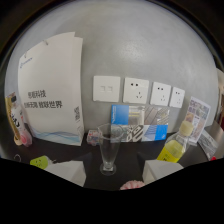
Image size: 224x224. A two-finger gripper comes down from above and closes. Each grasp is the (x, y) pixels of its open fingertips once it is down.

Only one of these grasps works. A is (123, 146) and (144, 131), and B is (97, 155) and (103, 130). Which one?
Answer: B

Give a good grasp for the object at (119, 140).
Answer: [[92, 140], [126, 143]]

